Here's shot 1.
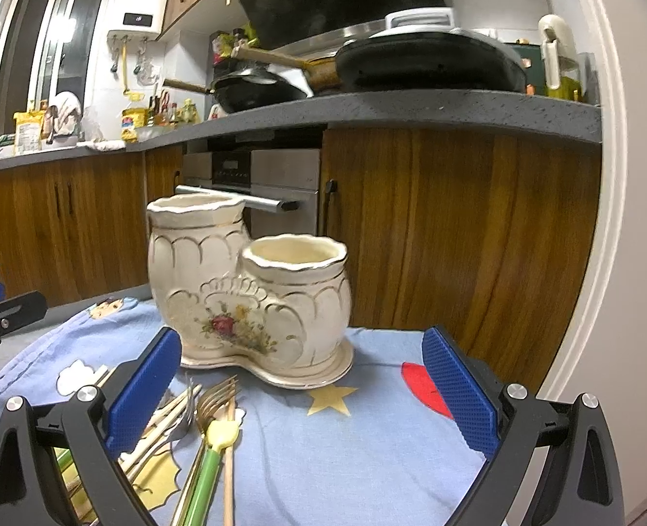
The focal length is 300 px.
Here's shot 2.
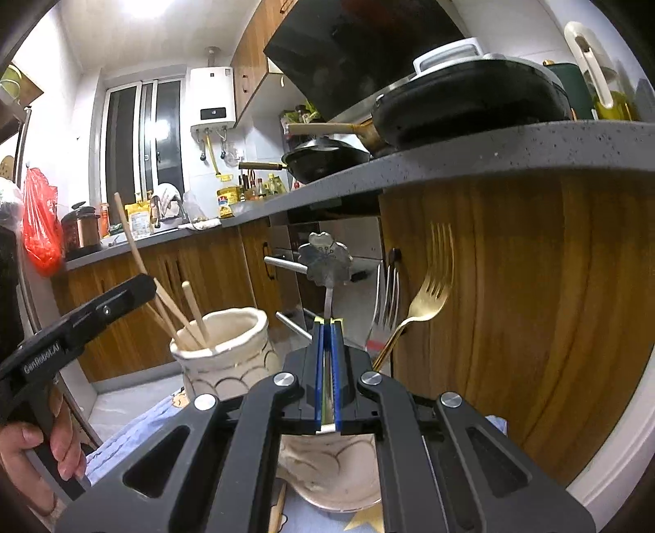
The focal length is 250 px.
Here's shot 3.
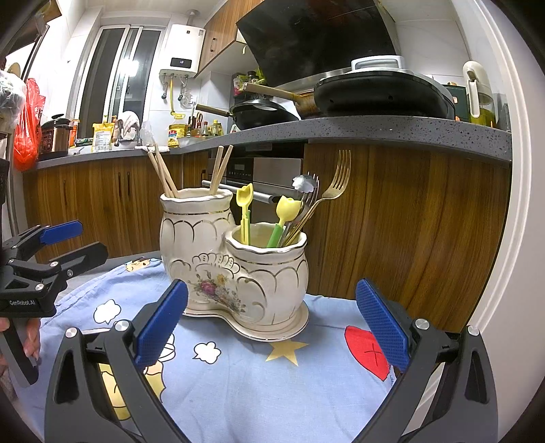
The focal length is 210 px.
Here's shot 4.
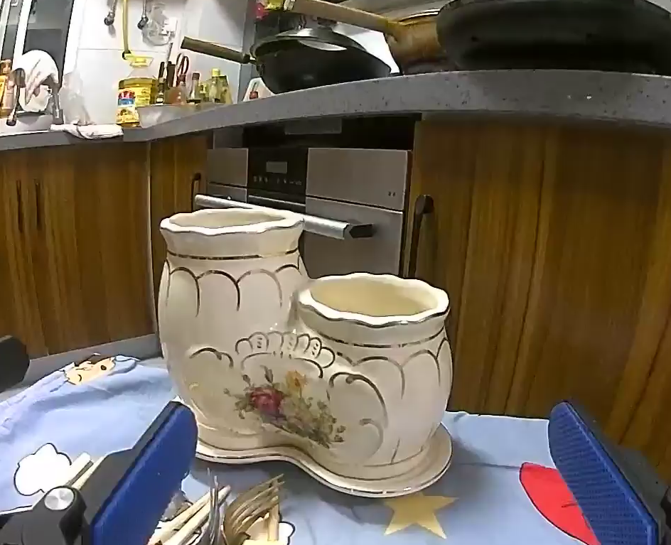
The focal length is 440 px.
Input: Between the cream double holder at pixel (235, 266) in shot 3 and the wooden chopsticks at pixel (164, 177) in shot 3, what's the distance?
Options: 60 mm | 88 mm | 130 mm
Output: 130 mm
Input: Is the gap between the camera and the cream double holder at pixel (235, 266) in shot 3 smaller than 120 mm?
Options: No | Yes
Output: No
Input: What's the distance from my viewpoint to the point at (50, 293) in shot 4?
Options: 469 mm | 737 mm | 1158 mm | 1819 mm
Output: 1158 mm
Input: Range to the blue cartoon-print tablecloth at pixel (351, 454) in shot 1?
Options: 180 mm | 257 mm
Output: 180 mm
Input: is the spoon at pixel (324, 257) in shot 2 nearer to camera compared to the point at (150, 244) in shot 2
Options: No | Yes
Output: Yes
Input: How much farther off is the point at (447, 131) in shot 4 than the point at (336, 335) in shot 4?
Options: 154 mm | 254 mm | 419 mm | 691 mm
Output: 254 mm
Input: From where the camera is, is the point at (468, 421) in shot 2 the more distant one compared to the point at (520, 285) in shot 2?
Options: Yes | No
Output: No
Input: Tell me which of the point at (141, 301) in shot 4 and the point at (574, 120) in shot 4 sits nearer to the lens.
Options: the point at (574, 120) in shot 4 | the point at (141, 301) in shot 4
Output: the point at (574, 120) in shot 4
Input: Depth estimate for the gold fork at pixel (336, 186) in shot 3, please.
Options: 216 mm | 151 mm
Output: 216 mm
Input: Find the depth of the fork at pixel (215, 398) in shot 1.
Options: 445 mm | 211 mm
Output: 211 mm
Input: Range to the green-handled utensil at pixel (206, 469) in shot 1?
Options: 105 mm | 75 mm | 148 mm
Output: 148 mm
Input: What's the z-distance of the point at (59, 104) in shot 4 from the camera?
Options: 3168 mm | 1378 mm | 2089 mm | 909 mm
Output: 1378 mm
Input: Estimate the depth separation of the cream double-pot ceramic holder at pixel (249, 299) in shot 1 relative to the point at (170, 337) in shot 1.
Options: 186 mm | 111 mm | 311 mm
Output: 111 mm
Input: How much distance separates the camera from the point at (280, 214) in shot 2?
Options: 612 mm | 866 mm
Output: 866 mm
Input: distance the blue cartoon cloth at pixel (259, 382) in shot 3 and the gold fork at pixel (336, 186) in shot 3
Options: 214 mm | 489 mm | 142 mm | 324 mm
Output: 214 mm
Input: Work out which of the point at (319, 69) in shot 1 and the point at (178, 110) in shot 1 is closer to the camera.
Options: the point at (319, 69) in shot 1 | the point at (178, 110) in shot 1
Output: the point at (319, 69) in shot 1
